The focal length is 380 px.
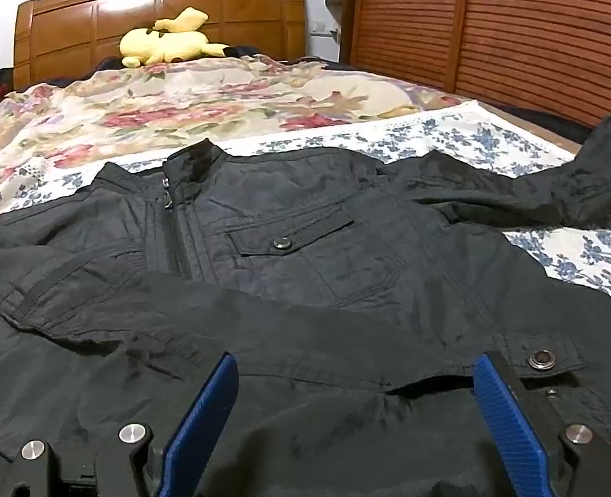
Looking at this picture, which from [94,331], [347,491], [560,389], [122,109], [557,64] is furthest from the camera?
[122,109]

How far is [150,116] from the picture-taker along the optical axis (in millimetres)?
817

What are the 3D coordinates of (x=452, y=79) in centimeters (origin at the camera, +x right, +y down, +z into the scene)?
(41.5, -50.2, 97.3)

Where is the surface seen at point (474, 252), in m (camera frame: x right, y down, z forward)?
(0.134, 0.003, 0.283)

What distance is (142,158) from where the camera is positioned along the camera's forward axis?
0.526m

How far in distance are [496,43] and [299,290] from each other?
907 mm

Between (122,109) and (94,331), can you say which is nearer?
(94,331)

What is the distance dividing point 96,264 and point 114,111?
833 mm

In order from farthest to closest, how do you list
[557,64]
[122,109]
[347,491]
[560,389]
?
[122,109], [557,64], [560,389], [347,491]

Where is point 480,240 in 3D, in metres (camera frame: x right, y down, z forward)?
(0.146, -0.008, 0.294)

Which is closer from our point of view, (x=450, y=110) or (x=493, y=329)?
(x=493, y=329)

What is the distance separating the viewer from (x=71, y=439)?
0.144 meters

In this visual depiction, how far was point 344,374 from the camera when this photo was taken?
0.180 m

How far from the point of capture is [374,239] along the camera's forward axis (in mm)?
316

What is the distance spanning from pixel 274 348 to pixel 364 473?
0.097m

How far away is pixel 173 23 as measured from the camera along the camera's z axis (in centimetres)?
133.7

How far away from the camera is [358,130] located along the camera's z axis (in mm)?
610

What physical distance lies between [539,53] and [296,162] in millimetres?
692

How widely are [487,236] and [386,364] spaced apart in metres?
0.174

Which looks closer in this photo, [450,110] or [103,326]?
[103,326]

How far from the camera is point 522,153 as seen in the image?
50.9 cm

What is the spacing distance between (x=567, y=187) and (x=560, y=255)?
0.370 ft

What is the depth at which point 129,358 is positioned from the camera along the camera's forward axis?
0.179 m
